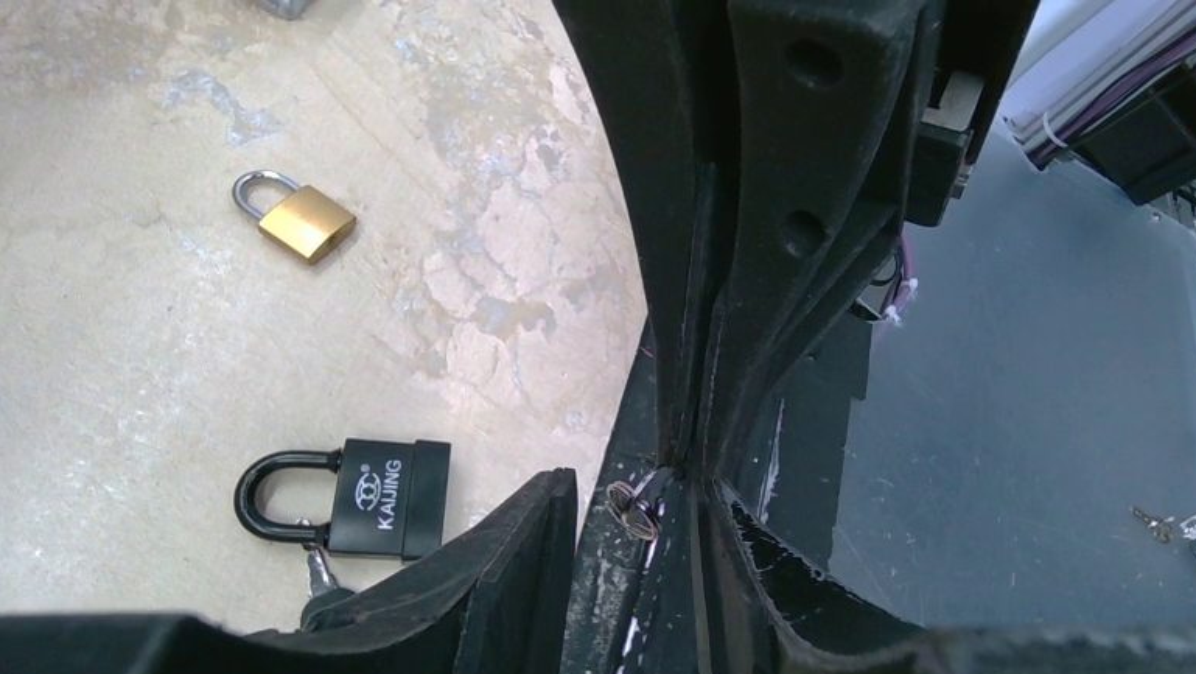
In a nearest-first ordering of the black padlock at (389, 501) and the small silver key at (1159, 525) by distance from the camera, would placing the small silver key at (1159, 525) first be wrong or correct?
[A] correct [B] wrong
B
Sweeping your eyes across the image from right to left, which do you reach first, the small silver key at (1159, 525) or the black padlock at (389, 501)?
[A] the black padlock [B] the small silver key
B
Does the small silver key at (1159, 525) lie within pixel columns width / 2 to width?
[A] yes [B] no
A
If a robot cleared objects in order of distance from the camera, nearest first, would the small silver key at (1159, 525) be cleared before the brass padlock at (307, 221)?
[A] yes [B] no
B
If I add a logo on one half, which half makes it overlap the black padlock at (389, 501), right or left?
[A] left [B] right
A
